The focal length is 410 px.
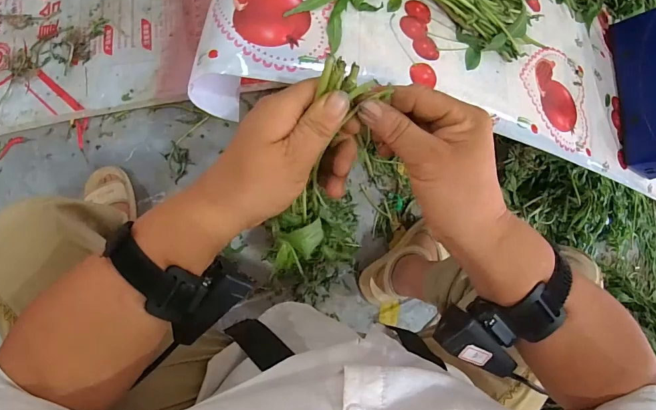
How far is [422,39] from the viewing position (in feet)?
1.092

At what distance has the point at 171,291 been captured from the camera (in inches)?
9.20

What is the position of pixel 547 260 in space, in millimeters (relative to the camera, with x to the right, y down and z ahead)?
(143, 31, 237)

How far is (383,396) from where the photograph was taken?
211 millimetres

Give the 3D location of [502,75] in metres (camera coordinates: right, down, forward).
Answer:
(0.168, -0.128, 0.356)

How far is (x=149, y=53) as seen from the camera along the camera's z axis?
746mm

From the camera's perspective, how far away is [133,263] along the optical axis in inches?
8.78

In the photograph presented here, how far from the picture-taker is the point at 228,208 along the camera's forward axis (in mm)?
232

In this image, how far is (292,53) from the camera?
29.8 cm

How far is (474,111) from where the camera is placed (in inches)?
9.13

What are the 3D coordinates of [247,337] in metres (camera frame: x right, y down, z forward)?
(-0.077, 0.127, 0.376)

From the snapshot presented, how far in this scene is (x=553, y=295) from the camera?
23.4 cm
